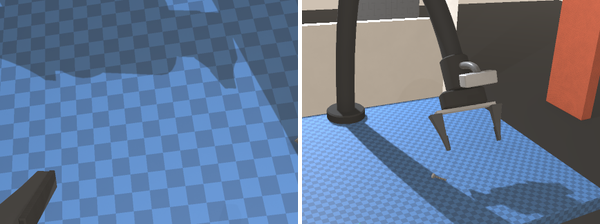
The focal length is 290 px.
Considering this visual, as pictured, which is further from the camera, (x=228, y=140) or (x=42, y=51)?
(x=42, y=51)

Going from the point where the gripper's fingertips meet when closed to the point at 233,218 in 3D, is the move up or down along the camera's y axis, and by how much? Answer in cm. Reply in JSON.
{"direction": "down", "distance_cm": 3.2}

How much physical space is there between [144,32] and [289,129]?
113 mm

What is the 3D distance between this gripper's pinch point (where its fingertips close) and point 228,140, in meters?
0.068

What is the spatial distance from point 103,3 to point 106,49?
0.125ft

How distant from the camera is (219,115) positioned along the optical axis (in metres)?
0.179

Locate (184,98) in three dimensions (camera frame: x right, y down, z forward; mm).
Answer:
(23, -8, 184)

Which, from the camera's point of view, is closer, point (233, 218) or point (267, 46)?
point (233, 218)

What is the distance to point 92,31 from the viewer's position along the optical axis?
205mm

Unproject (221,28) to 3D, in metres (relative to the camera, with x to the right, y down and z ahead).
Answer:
(0.050, -0.057, 0.198)

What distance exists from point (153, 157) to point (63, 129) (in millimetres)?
61

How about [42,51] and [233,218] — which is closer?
[233,218]

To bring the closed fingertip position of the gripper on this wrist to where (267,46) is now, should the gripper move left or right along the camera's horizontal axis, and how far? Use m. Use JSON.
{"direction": "right", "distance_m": 0.065}

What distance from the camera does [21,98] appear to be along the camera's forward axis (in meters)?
0.194

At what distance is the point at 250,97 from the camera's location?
18.1cm

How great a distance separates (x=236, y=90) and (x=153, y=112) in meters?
0.054

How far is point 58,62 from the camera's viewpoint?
200 millimetres

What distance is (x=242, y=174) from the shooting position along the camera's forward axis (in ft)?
0.548

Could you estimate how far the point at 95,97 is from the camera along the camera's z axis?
190 mm

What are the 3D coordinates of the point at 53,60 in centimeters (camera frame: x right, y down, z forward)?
(-6.6, -3.5, 20.1)

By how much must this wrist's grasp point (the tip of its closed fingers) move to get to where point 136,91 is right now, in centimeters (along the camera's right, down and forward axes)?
(-2.2, -4.0, 7.3)

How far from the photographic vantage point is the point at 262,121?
17.6 centimetres

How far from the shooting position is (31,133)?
7.30 inches

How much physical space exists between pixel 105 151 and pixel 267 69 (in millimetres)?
116

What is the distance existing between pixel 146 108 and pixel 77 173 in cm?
5.8
